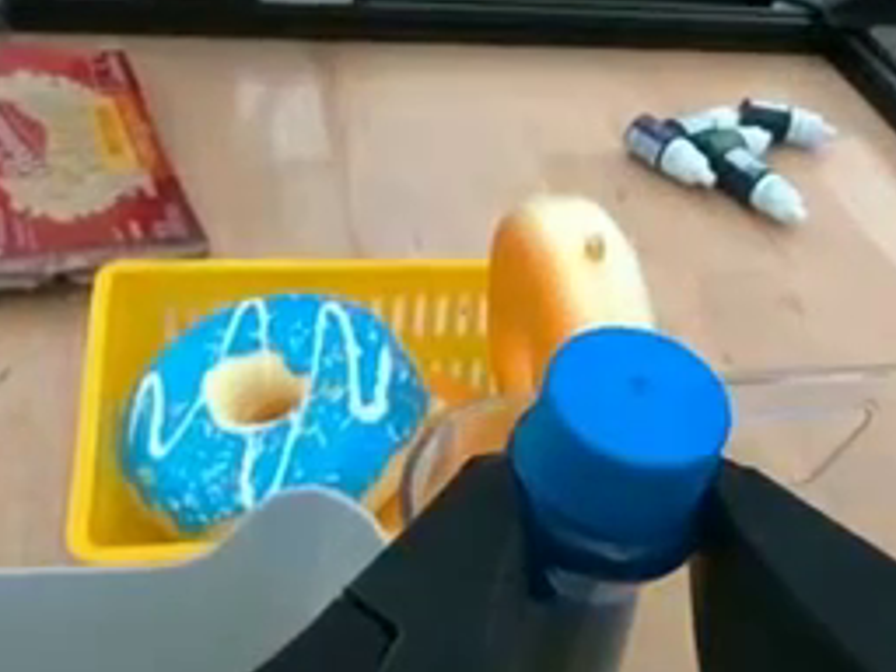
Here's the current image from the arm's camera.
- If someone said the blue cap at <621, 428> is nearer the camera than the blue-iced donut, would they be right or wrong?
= right
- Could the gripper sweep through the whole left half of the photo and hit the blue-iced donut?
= yes
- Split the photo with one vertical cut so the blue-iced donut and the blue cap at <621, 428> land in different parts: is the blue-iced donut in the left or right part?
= left
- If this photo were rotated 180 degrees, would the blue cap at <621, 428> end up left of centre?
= yes
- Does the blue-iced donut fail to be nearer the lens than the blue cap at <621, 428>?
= yes
